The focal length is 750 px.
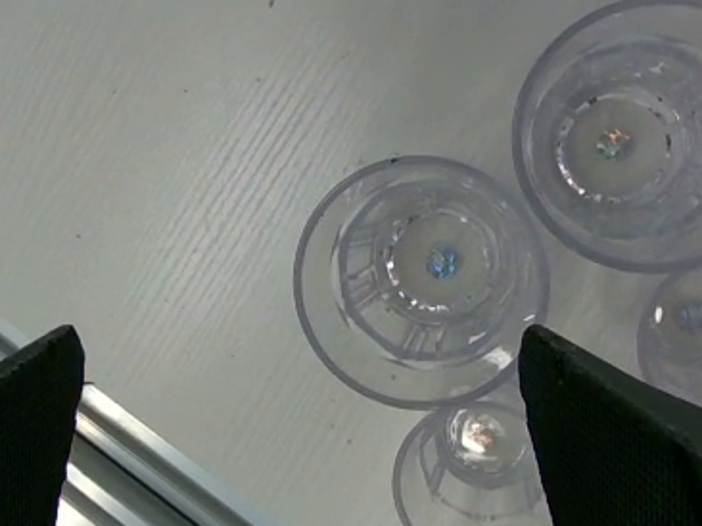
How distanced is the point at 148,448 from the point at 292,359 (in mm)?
90

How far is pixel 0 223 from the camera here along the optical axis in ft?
1.224

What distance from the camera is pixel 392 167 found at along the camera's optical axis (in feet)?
1.087

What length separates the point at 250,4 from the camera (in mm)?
336

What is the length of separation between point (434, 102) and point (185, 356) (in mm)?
166

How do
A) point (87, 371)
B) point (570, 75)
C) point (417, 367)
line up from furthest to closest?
point (87, 371) > point (417, 367) > point (570, 75)

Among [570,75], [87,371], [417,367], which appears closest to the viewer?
[570,75]

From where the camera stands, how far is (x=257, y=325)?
1.152 ft

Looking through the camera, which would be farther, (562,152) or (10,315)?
(10,315)

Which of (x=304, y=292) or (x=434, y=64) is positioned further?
(x=304, y=292)

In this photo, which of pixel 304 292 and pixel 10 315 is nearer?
pixel 304 292

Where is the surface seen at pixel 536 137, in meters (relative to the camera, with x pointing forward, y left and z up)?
(0.318, -0.077, 0.053)

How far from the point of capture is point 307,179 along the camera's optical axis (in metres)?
0.339

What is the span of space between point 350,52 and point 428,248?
3.66 inches

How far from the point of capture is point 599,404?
0.360 feet

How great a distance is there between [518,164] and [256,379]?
0.506 feet

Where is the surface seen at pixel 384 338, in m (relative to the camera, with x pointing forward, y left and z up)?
(0.340, -0.015, -0.034)

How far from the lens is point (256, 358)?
0.353 metres

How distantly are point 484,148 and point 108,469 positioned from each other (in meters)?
0.243

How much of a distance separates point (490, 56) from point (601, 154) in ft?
0.202

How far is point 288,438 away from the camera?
1.163 feet

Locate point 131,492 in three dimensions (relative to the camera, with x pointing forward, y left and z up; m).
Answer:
(0.377, 0.111, -0.116)

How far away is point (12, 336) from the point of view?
1.247ft
